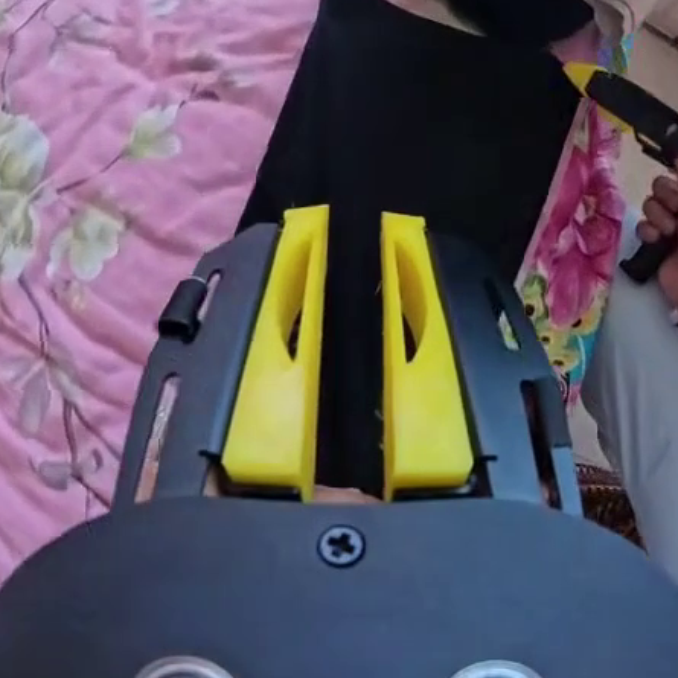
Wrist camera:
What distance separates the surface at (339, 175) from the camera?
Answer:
32.0 centimetres
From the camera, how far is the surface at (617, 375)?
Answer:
37.1 centimetres
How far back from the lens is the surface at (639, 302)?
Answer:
34.8 centimetres
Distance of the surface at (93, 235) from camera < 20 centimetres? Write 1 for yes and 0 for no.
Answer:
0
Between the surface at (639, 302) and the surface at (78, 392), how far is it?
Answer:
48.7 centimetres
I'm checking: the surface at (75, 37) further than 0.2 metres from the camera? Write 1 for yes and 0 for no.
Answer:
1
